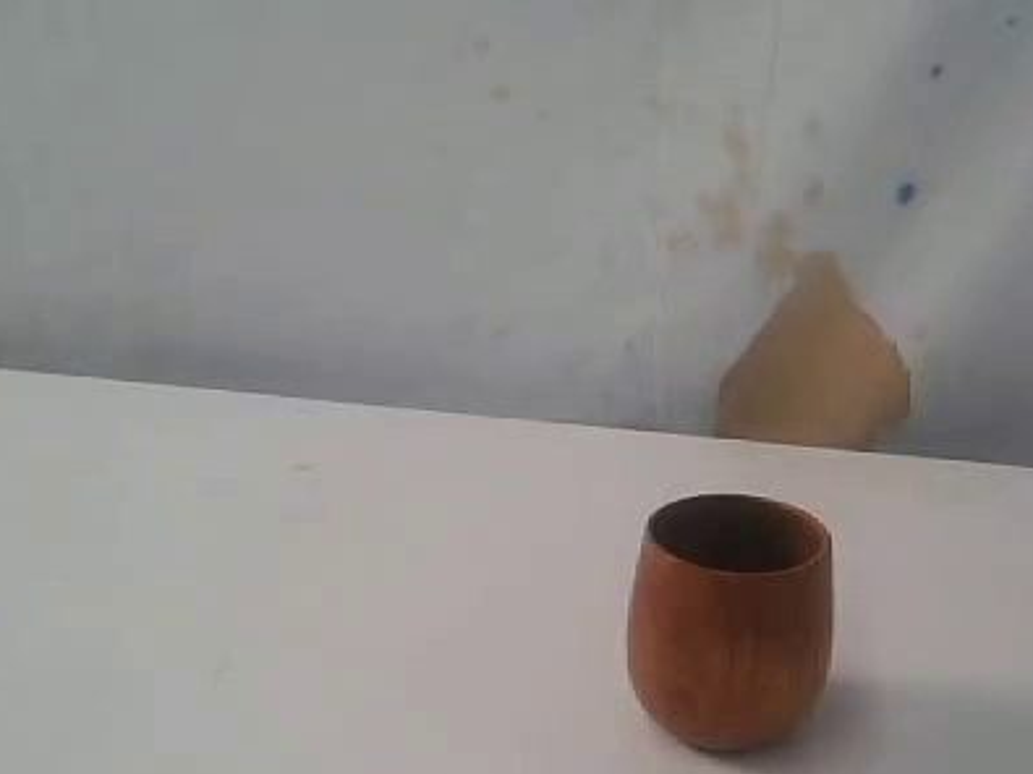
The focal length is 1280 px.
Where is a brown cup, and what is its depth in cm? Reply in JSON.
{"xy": [728, 615], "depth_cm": 42.2}
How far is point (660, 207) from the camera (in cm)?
70.6
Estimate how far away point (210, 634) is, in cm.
51.4
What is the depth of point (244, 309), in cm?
76.1
